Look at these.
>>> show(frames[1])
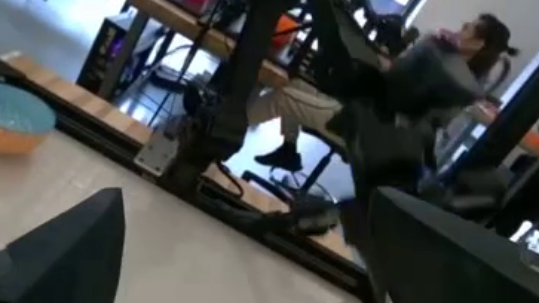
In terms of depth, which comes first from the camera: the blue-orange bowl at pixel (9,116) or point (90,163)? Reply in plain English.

the blue-orange bowl at pixel (9,116)

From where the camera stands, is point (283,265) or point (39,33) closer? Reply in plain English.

Point (283,265), it seems.

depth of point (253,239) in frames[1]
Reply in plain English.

About 78.2 cm from the camera.

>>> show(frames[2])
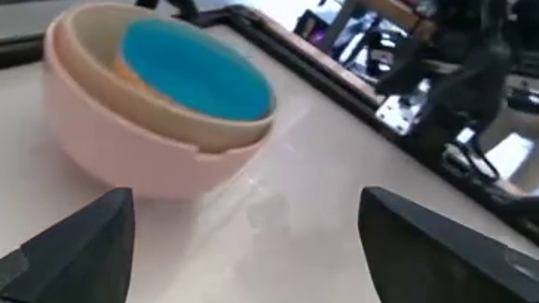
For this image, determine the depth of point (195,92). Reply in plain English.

Somewhere near 38.8 cm.

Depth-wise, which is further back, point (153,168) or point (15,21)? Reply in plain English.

Farther: point (15,21)

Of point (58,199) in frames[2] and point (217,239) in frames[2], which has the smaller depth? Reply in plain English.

The closer one is point (58,199) in frames[2].

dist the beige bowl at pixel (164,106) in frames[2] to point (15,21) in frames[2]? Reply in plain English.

They're about 178.2 cm apart.

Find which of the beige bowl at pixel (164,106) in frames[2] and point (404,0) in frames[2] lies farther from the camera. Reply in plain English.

Point (404,0) in frames[2] is the farther one.

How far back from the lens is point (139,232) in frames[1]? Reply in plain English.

I'd estimate 62.9 cm.

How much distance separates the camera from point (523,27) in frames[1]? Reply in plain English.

Approximately 397.8 cm.

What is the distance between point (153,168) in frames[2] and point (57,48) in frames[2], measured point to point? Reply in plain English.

Approximately 10.2 cm.

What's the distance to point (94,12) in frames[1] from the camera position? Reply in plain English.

Looks like 352.9 cm.

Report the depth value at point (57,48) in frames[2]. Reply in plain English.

29.7 cm, roughly.

